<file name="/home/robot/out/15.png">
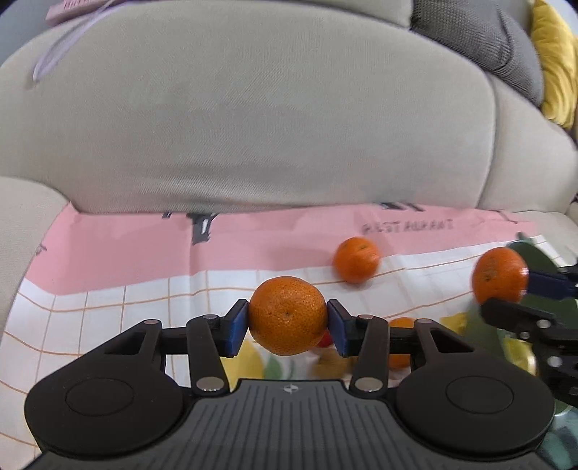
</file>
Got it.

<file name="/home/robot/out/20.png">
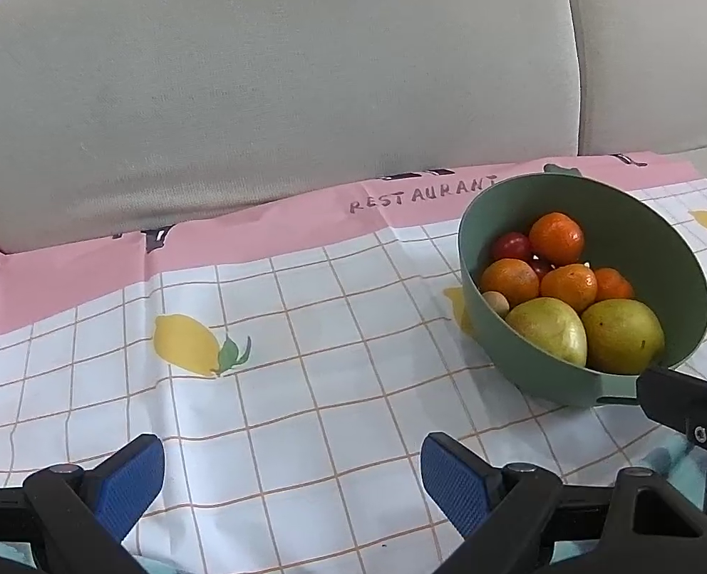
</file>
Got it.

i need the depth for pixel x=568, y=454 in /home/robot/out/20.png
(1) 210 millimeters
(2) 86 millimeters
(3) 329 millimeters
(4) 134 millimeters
3
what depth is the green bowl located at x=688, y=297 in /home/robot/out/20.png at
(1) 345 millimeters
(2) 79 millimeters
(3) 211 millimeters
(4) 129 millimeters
1
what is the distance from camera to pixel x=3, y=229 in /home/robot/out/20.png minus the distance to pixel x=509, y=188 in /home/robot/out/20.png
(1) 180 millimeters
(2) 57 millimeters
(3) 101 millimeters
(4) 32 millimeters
3
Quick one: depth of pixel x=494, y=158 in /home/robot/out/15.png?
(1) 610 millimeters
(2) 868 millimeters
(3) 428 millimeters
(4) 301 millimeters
3
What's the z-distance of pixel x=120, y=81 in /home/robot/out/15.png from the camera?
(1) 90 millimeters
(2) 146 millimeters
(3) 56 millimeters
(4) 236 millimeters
4
